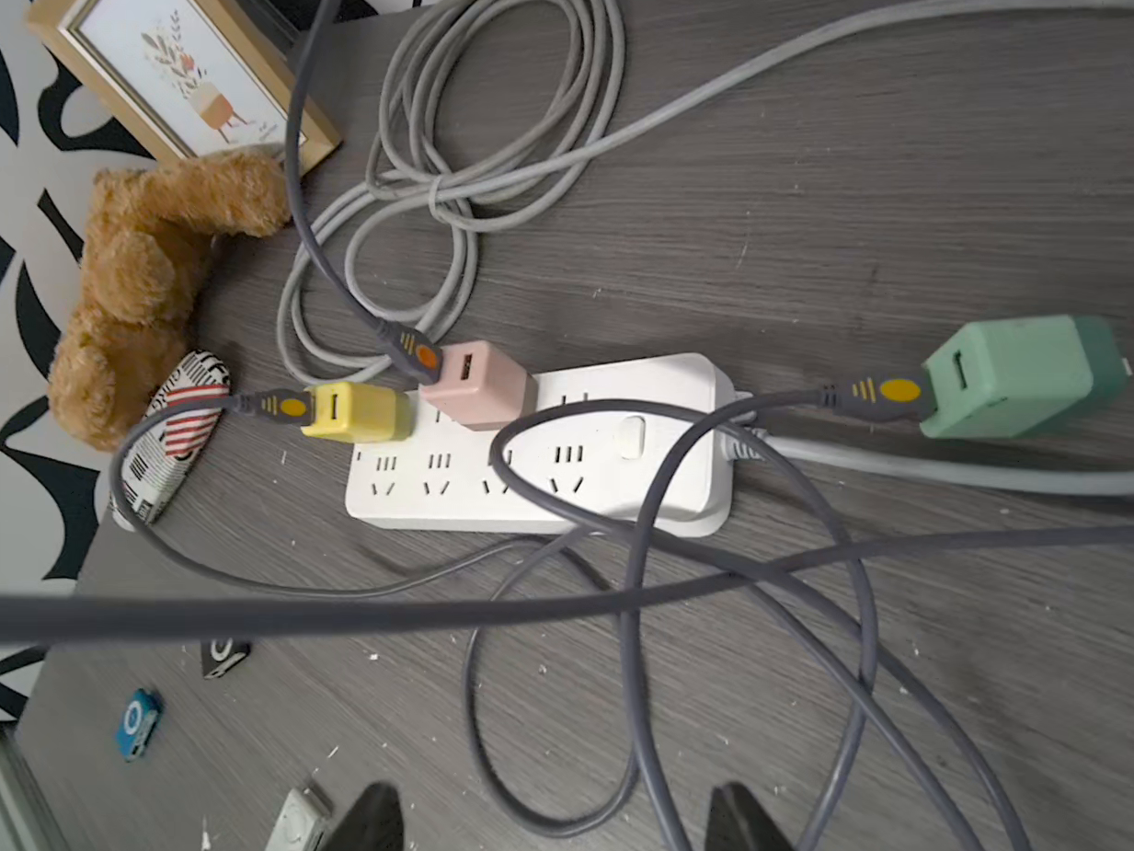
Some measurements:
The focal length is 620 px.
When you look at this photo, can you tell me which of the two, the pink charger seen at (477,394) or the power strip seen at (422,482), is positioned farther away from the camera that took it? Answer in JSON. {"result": "power strip"}
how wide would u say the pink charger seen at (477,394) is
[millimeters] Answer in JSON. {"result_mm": 43}
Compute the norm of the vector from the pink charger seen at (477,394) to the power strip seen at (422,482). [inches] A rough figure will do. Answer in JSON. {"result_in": 3}
